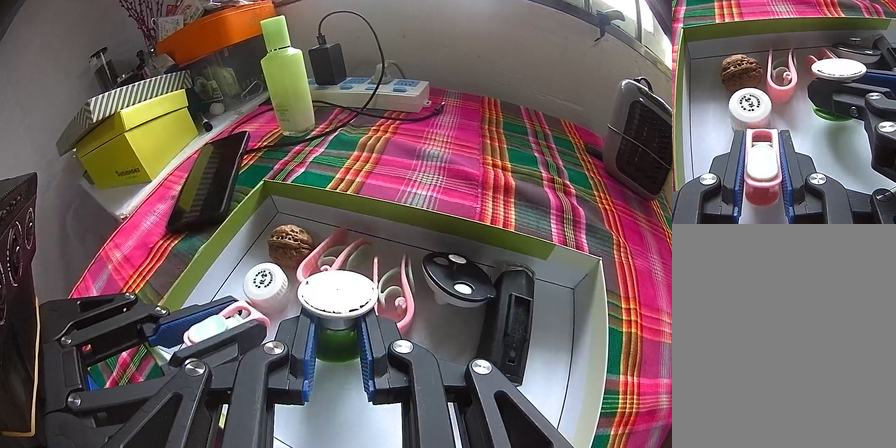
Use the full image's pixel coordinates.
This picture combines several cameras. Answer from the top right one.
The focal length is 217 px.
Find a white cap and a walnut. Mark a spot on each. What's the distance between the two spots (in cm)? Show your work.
White cap: pixel (750, 108), depth ≈ 13.2 cm
Walnut: pixel (742, 72), depth ≈ 14.8 cm
Gap in the image plane ≈ 2.4 cm
Depth gap = 14.8 − 13.2 = 1.6 cm
Straight-line distance = √(gap in the image plane² + depth gap²) = √(2.4² + 1.6²) = 2.9 cm
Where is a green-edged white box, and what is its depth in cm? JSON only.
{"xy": [714, 159], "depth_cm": 9.5}
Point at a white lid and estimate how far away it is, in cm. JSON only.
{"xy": [839, 70], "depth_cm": 12.1}
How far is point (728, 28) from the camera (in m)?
0.166
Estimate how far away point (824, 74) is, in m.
0.120
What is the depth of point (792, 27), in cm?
17.7
